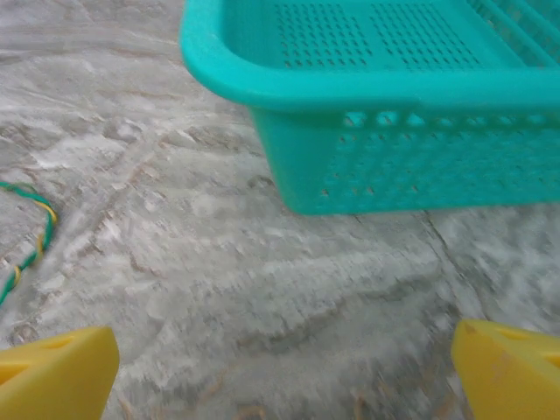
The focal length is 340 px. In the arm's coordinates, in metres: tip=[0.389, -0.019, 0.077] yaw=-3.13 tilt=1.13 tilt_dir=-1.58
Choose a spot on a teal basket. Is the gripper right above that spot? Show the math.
Teal basket: at (397, 104)
Going straight down, the gripper lands at: (281, 389)
Error right in the image ≈ 0.029 m
Error up in the image ≈ 0.044 m
Image right, in the arm's axes = (cos(yaw), sin(yaw)) = (cos(-3.13), sin(-3.13)) = (-1.000, -0.012)
Image up, in the arm's axes = (-sin(yaw), cos(yaw)) = (0.012, -1.000)
Move = error right × image right + error up × image up = 0.029 × (-1.000, -0.012) + 0.044 × (0.012, -1.000) = (-0.028, -0.044) m
Target = tip + move = (0.389, -0.019) + (-0.028, -0.044) = (0.361, -0.063) m
Distance to move = √((-0.028)² + (-0.044)²) = 0.052 m
Lined up (within 0.02 m)? 0.052 ≥ 0.02, so no
